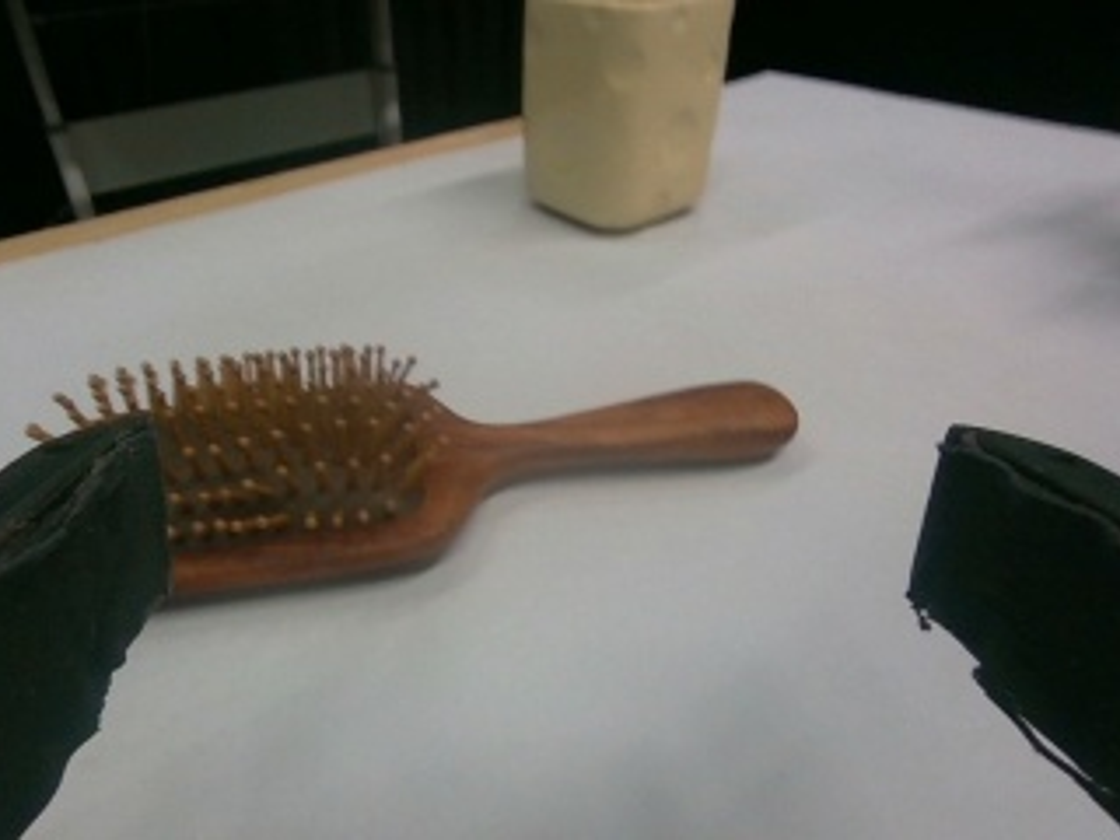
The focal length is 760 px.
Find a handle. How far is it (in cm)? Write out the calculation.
Location: (712, 425)
Edge pixels: (467, 445), (795, 416)
Size in the image = √((795 - 467)² + (445 - 416)²) = 329 px
Real size ≈ 10.5 cm
Distance from the camera = focal length · real size / size in the image = 760 · 10.5 / 329 = 24.3 cm
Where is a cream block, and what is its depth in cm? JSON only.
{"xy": [624, 57], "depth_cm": 35.0}
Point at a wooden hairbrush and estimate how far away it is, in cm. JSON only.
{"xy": [330, 474], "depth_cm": 20.7}
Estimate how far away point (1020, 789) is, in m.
0.16
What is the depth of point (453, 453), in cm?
23.1
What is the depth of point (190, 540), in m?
0.20
